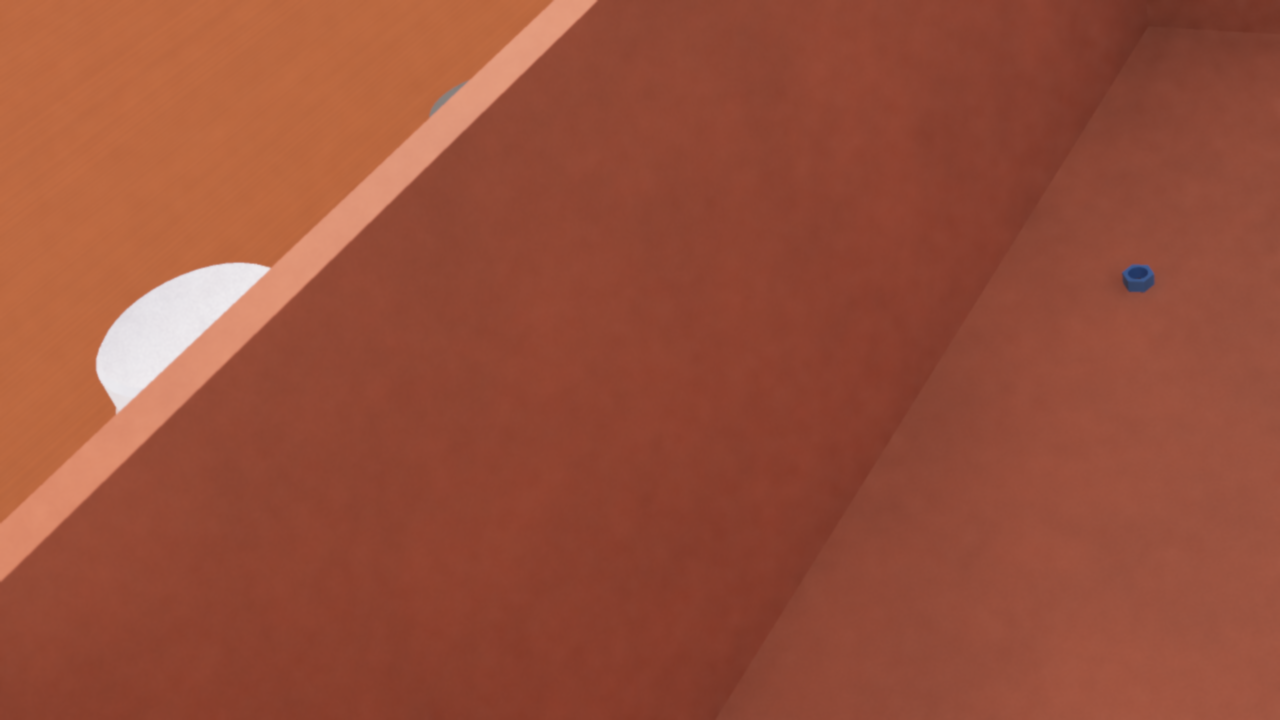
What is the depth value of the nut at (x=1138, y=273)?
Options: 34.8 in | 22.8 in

22.8 in

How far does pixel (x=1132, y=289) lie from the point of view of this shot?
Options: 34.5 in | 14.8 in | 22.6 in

22.6 in

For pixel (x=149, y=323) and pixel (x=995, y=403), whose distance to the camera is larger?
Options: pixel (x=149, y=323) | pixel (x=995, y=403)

pixel (x=995, y=403)

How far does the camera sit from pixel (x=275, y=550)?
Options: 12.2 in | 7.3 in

12.2 in

